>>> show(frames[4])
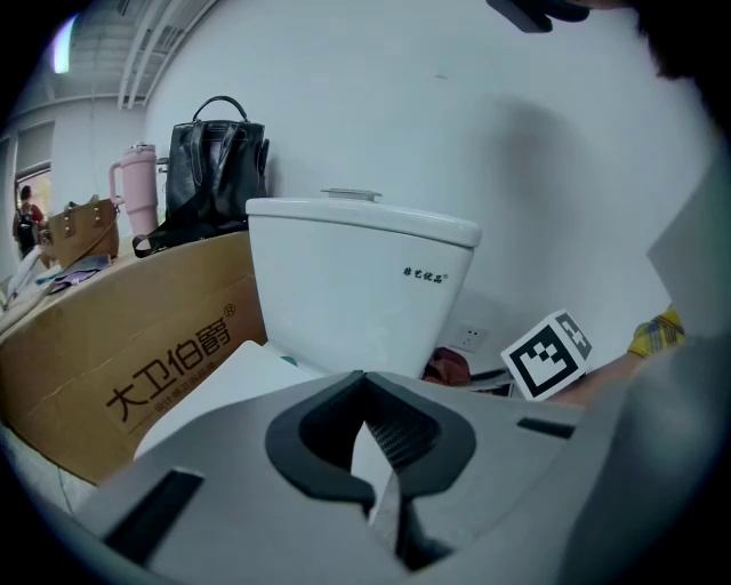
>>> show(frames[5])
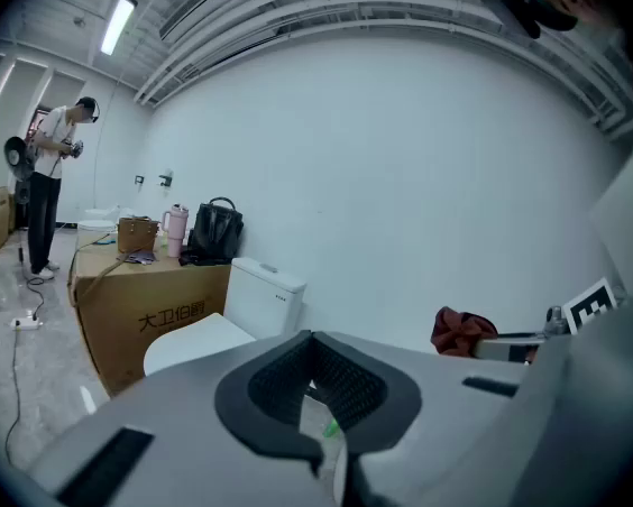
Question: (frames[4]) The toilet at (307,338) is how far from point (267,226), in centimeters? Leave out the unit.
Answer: 20.7

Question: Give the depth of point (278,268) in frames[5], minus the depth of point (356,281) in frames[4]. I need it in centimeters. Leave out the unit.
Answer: 68.8

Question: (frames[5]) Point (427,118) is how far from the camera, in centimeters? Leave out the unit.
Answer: 65.1

